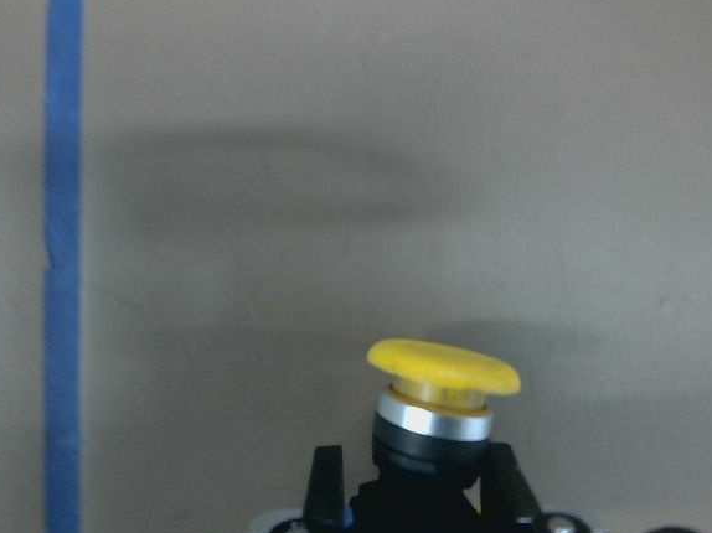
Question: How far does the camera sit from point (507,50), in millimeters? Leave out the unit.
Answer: 196

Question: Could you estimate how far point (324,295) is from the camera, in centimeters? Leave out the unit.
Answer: 19.0

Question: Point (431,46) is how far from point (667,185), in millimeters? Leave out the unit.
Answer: 97

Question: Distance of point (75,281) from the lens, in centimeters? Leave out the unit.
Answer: 18.3

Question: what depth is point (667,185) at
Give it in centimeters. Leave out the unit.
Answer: 20.2

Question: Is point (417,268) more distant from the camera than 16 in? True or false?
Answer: false

